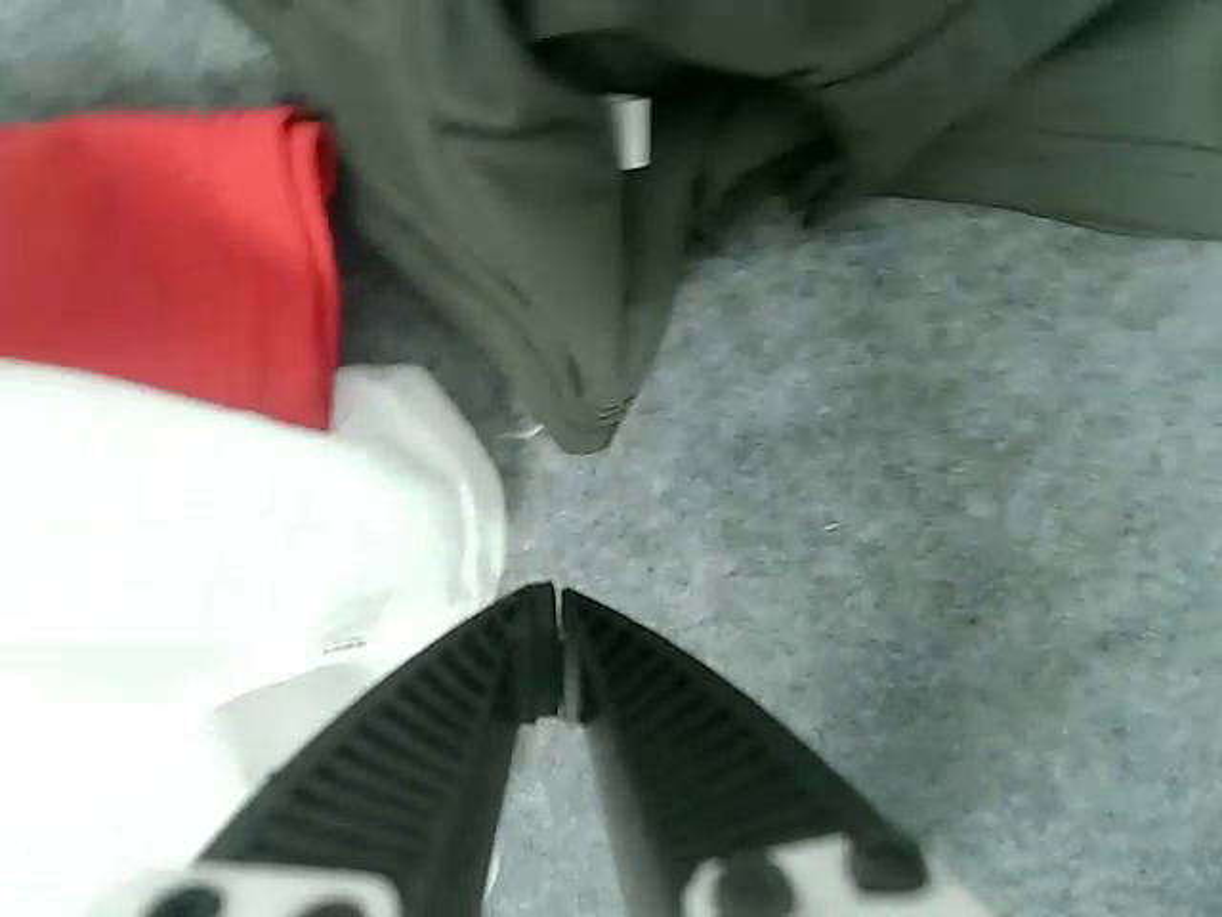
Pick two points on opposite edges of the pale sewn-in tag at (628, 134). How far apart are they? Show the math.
Physical span ≈ 1.4 cm
Edges: (628, 94), (628, 170)
Apparent span = 170 − 94 = 76 px
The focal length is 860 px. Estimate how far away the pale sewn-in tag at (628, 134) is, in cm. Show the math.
Depth = focal length × physical span / apparent span = 860 × 1.4 / 76 = 15.8 cm
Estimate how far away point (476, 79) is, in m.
0.16
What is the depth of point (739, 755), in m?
0.10
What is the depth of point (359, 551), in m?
0.17
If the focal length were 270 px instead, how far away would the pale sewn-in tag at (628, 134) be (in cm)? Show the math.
Depth = focal length × physical span / apparent span = 270 × 1.4 / 76 = 5.0 cm
